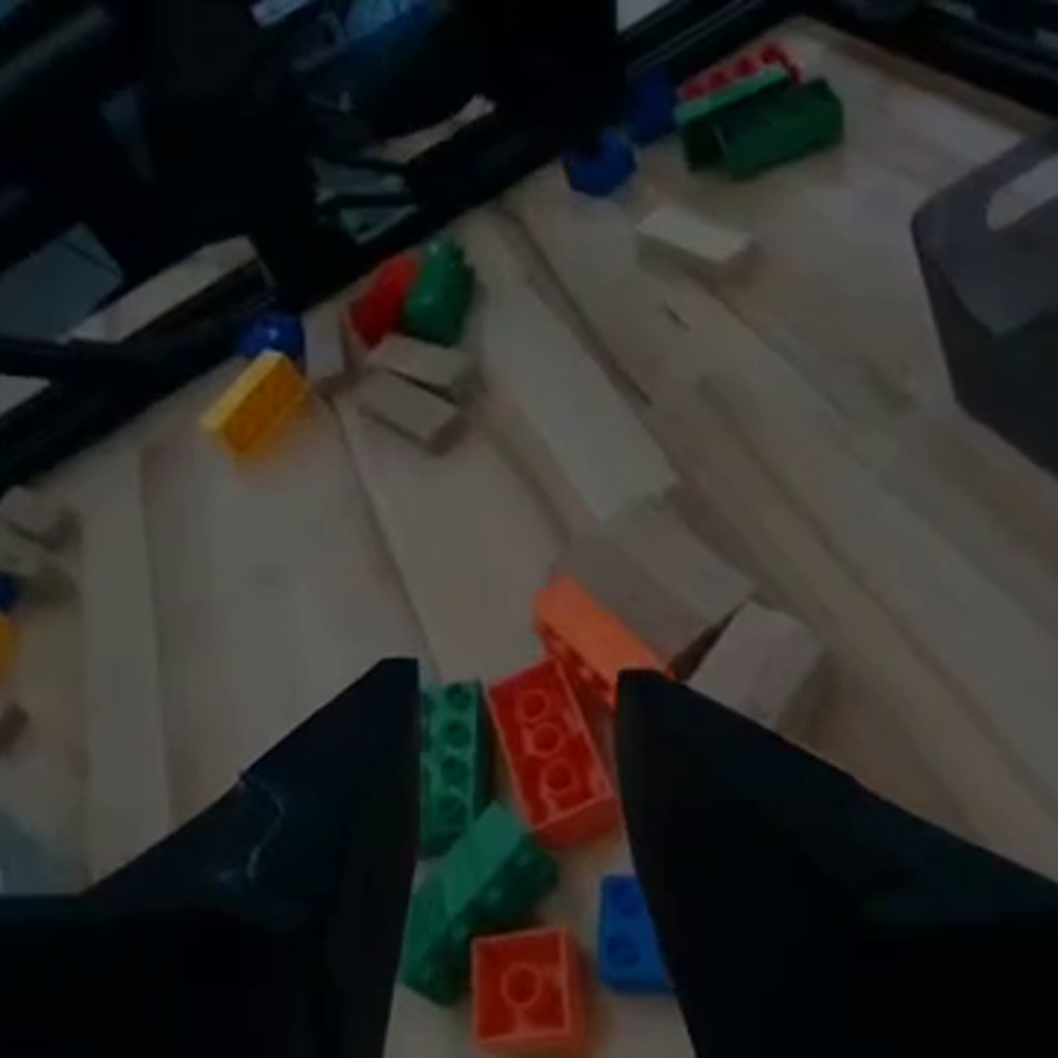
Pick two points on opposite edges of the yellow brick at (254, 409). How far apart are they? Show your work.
Actual span ≈ 6.3 cm
Endpoints: (223, 442), (295, 369)
Span in the image = √((295 − 223)² + (442 − 369)²) = 103 px
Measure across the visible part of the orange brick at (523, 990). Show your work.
Actual span ≈ 3.6 cm
Endpoints: (474, 990), (586, 990)
Span in the image = 586 − 474 = 112 px
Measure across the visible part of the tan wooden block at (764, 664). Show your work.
Actual span ≈ 4.0 cm
Endpoints: (718, 641), (821, 692)
Span in the image = √((821 − 718)² + (692 − 641)²) = 115 px
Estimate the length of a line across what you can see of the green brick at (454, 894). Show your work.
Actual span ≈ 2.8 cm
Endpoints: (431, 874), (495, 931)
Span in the image = √((495 − 431)² + (931 − 874)²) = 86 px
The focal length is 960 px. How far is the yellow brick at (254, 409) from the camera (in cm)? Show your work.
Distance = focal length × actual span / span in the image = 960 × 6.3 / 103 = 58.7 cm
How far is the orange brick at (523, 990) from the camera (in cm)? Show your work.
Distance = focal length × actual span / span in the image = 960 × 3.6 / 112 = 30.9 cm
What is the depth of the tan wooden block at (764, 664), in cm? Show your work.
Distance = focal length × actual span / span in the image = 960 × 4.0 / 115 = 33.4 cm
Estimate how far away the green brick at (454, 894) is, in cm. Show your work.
Distance = focal length × actual span / span in the image = 960 × 2.8 / 86 = 31.3 cm
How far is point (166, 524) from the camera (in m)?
0.581
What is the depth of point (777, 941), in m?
0.068
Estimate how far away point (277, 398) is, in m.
0.582
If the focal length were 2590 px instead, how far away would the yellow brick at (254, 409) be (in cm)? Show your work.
Distance = focal length × actual span / span in the image = 2590 × 6.3 / 103 = 158.4 cm
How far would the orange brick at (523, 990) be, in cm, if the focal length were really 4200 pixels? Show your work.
Distance = focal length × actual span / span in the image = 4200 × 3.6 / 112 = 135.0 cm
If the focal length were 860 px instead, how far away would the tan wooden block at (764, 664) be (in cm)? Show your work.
Distance = focal length × actual span / span in the image = 860 × 4.0 / 115 = 29.9 cm
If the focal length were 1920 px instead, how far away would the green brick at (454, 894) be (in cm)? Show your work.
Distance = focal length × actual span / span in the image = 1920 × 2.8 / 86 = 62.5 cm
